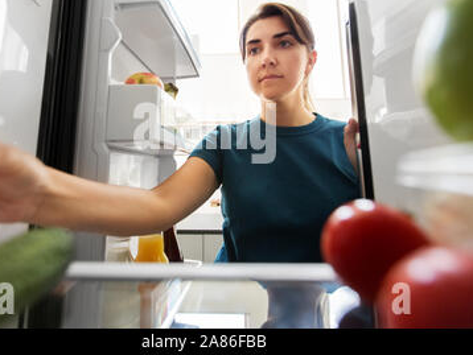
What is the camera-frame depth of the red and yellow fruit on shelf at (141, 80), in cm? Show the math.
Edges: (125, 80), (163, 84)
True size parallel to the image plane ≈ 11.2 cm
Size in pixels = √((163 - 125)² + (84 - 80)²) = 38 px
Focal length ≈ 290 px
Distance from the camera = focal length × true size / size in pixels = 290 × 11.2 / 38 = 85.5 cm
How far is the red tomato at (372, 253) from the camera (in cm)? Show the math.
Edges: (408, 215), (342, 282)
True size parallel to the image plane ≈ 8.8 cm
Size in pixels = √((408 - 342)² + (282 - 215)²) = 94 px
Distance from the camera = focal length × true size / size in pixels = 290 × 8.8 / 94 = 27.1 cm
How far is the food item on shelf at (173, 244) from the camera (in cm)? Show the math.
Edges: (169, 228), (179, 262)
True size parallel to the image plane ≈ 14.6 cm
Size in pixels = √((179 - 169)² + (262 - 228)²) = 35 px
Distance from the camera = focal length × true size / size in pixels = 290 × 14.6 / 35 = 121.0 cm
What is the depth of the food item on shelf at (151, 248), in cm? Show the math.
Edges: (134, 259), (168, 259)
True size parallel to the image plane ≈ 11.0 cm
Size in pixels = 168 - 134 = 34 px
Distance from the camera = focal length × true size / size in pixels = 290 × 11.0 / 34 = 93.8 cm
